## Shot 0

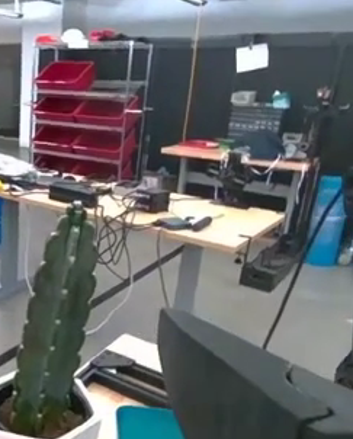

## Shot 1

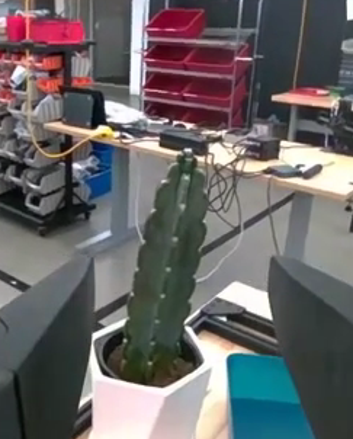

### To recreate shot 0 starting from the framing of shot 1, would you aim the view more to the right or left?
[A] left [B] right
B

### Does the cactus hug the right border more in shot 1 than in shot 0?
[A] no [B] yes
B

